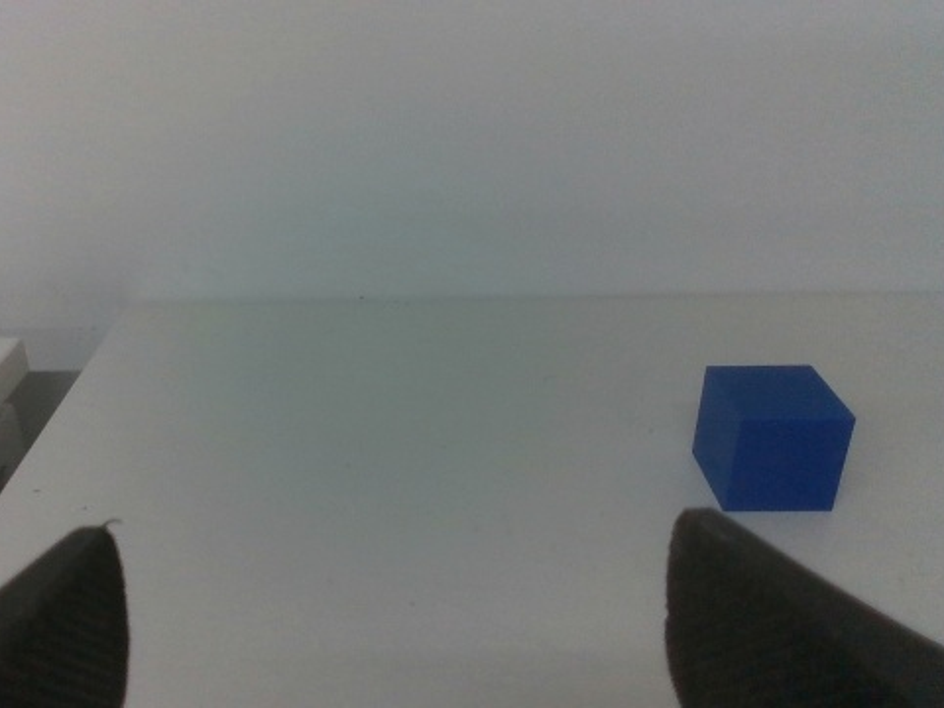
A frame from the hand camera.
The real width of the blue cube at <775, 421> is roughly 2.7 inches.
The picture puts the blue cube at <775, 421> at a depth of 15.3 inches.
